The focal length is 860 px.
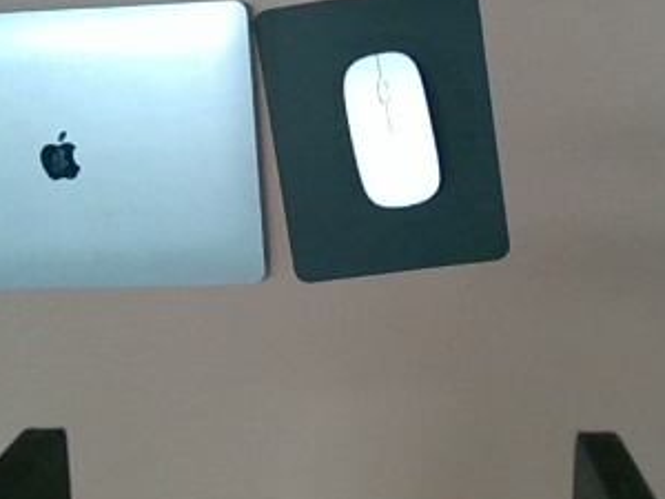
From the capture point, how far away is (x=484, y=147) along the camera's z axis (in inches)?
24.68

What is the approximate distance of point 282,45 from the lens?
0.62 m

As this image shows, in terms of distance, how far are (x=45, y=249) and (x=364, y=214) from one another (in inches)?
9.79

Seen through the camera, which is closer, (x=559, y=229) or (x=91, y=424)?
(x=559, y=229)

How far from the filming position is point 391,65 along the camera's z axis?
608 millimetres

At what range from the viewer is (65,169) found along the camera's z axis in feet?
2.16

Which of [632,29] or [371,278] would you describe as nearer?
[632,29]

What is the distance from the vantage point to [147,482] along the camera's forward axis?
0.72m

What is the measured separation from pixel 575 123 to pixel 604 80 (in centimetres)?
3.7

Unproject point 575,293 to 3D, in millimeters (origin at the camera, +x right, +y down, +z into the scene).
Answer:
(184, 33, 649)

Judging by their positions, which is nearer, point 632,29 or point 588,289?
point 632,29

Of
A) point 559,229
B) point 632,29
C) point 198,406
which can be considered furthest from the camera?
point 198,406

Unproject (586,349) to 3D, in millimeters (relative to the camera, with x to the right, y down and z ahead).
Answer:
(194, 75, 659)

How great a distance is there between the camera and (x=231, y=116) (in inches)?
24.87

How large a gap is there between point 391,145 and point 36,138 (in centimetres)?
26.9

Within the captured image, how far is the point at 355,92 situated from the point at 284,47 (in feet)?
0.21

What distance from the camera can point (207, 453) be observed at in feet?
2.34

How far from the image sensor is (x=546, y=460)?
685mm

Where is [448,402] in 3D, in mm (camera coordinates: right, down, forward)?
(91, 117, 681)

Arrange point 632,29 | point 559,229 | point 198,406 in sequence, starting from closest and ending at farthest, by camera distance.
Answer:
point 632,29
point 559,229
point 198,406

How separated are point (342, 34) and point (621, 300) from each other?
0.949 feet

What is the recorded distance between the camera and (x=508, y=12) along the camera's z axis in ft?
1.97

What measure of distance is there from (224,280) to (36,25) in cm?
23.6
